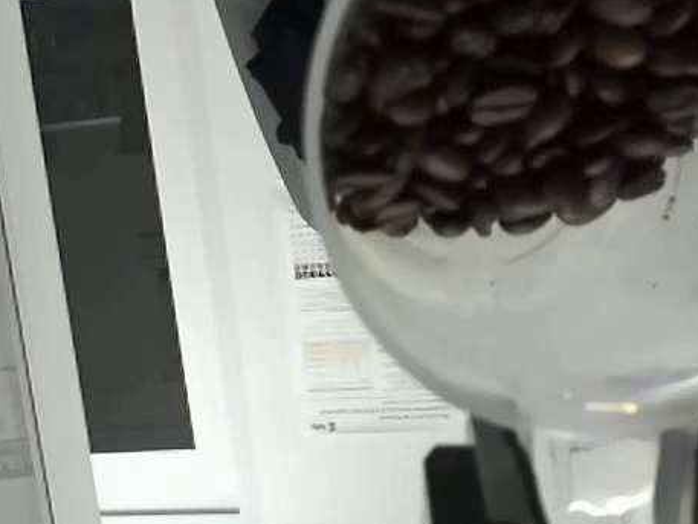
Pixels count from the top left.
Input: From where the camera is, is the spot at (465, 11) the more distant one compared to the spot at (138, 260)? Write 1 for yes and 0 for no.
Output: 0
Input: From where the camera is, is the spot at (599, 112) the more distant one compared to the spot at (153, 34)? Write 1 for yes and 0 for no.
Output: 0
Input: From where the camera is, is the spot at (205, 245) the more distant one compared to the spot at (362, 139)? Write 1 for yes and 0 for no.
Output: 1
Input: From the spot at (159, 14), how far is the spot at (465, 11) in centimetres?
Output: Around 267 cm.
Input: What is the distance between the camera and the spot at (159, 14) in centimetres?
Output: It's 274 cm away.
